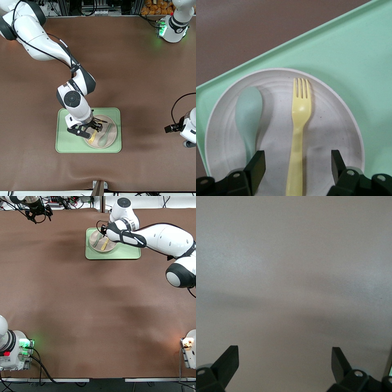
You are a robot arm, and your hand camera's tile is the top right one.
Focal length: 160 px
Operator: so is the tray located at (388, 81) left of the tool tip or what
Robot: no
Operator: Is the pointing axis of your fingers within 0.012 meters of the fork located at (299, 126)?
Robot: no
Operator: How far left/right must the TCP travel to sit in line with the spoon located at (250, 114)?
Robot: left by 0.059 meters
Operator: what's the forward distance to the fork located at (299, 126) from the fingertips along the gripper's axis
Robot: 0.030 meters
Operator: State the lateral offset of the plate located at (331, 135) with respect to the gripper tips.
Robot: right by 0.039 meters
